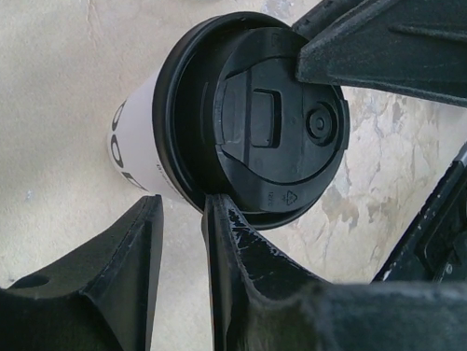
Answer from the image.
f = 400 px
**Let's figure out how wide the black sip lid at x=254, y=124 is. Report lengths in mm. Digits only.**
64

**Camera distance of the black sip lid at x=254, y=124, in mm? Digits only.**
147

